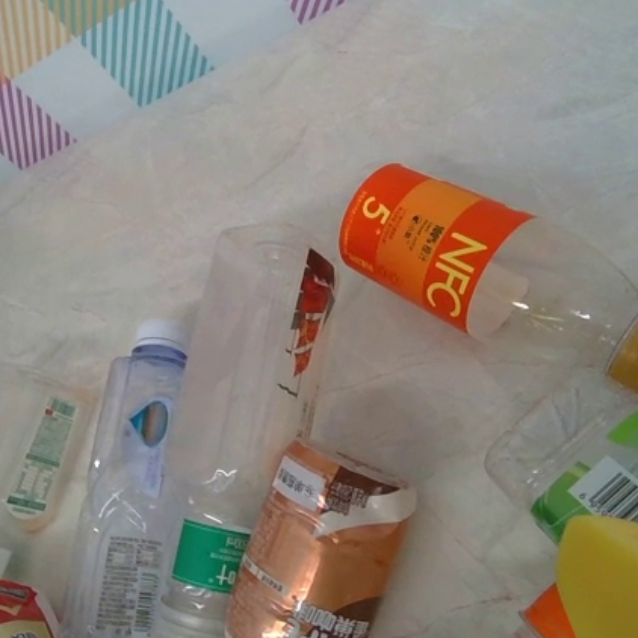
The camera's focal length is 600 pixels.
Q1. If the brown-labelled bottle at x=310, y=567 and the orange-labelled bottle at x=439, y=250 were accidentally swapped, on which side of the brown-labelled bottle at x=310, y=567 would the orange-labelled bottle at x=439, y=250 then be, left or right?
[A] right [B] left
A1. [B]

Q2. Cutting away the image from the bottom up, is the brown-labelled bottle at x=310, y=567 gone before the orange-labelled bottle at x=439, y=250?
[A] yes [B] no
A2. [A]

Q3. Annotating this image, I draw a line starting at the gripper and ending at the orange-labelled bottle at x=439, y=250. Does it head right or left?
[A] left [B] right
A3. [B]

